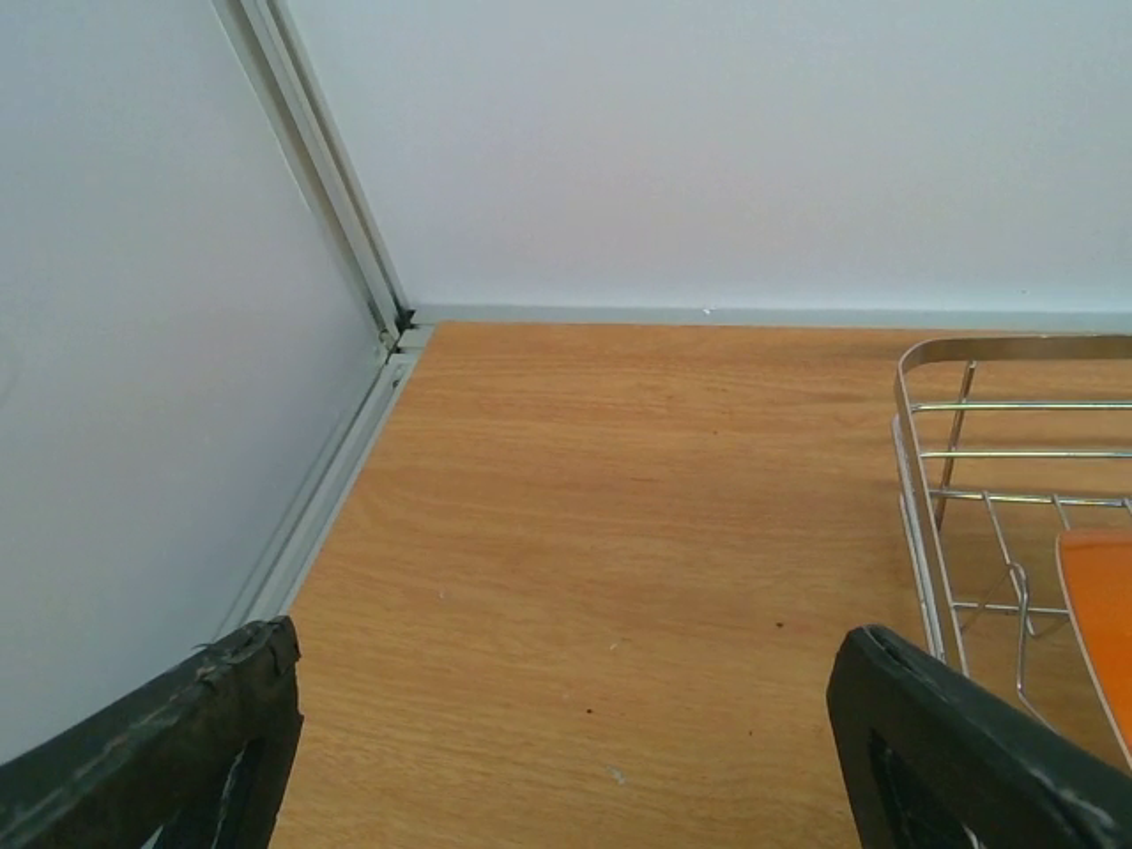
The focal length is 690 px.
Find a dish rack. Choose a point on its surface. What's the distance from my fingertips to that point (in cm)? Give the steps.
Where the fingertips would meet: at (565, 664), depth ≈ 9.5 cm
Dish rack: at (1051, 504), depth ≈ 35.7 cm
Forward = object depth − fingertip depth = 35.7 − 9.5 = 26.2 cm
Right of the fingertips ≈ 25.5 cm
Down from the fingertips ≈ 1.1 cm
Distance = √(forward² + right² + down²) = √(26.2² + 25.5² + 1.1²) = 36.6 cm
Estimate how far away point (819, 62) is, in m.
0.382
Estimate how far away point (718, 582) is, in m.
0.359
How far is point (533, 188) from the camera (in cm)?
48.4
